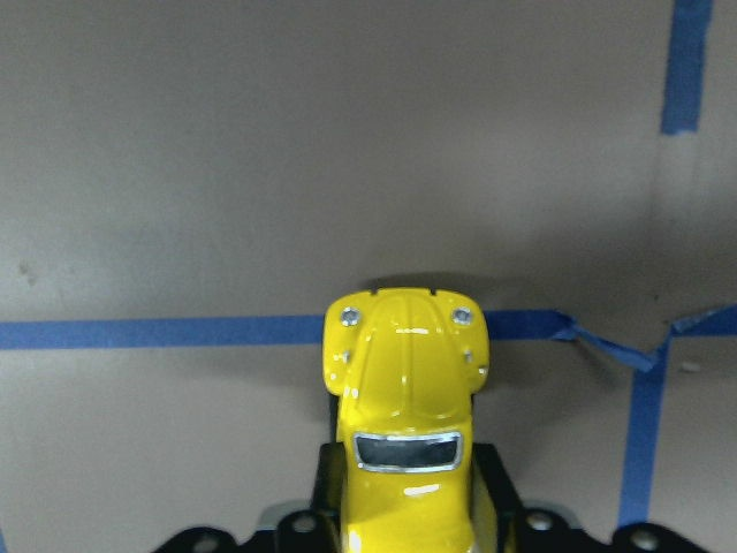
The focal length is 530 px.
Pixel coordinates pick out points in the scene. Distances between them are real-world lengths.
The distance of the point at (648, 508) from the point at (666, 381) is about 50 millimetres.
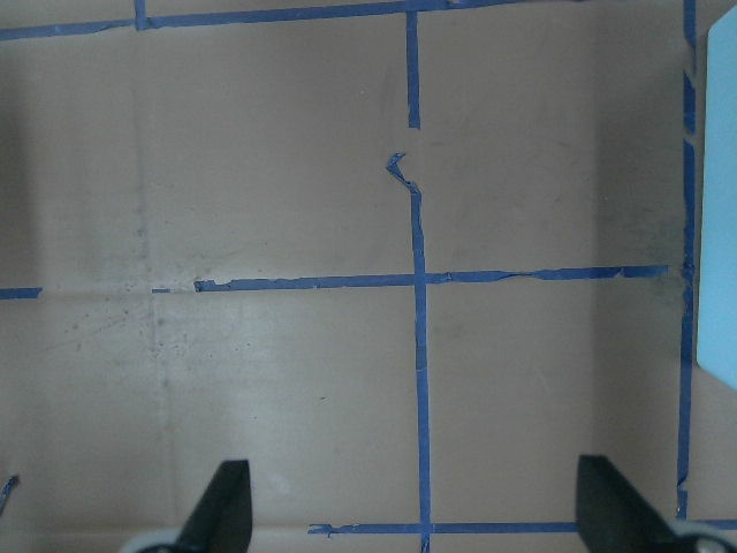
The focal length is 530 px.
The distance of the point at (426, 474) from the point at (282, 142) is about 337 millimetres.
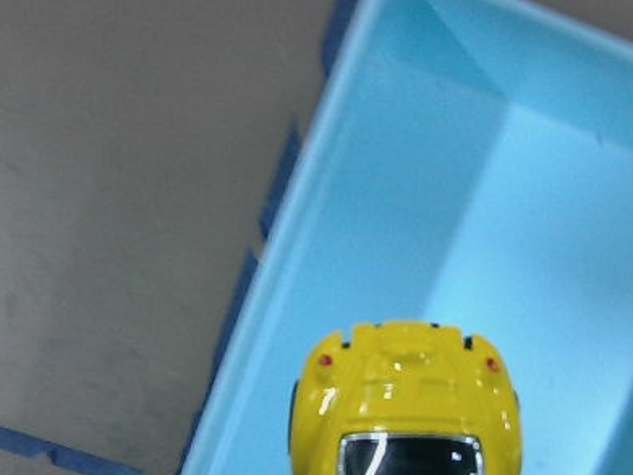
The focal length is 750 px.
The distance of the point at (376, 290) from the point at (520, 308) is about 57 millimetres.
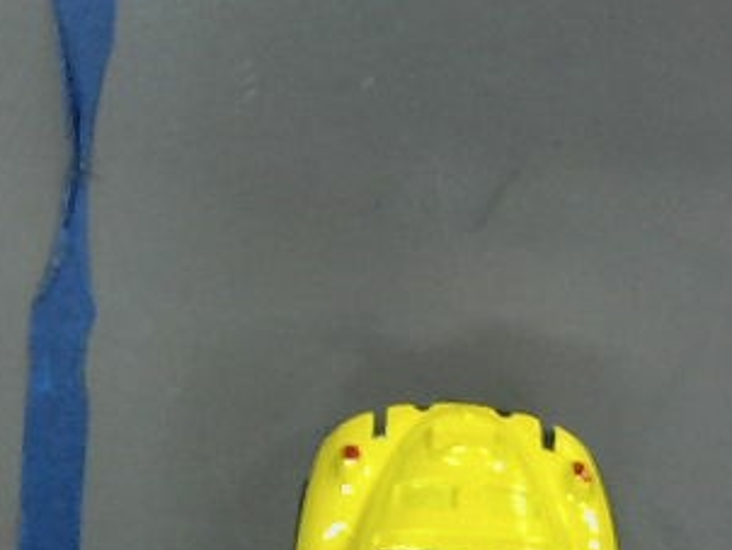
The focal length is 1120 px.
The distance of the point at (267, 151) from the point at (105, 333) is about 38 millimetres.
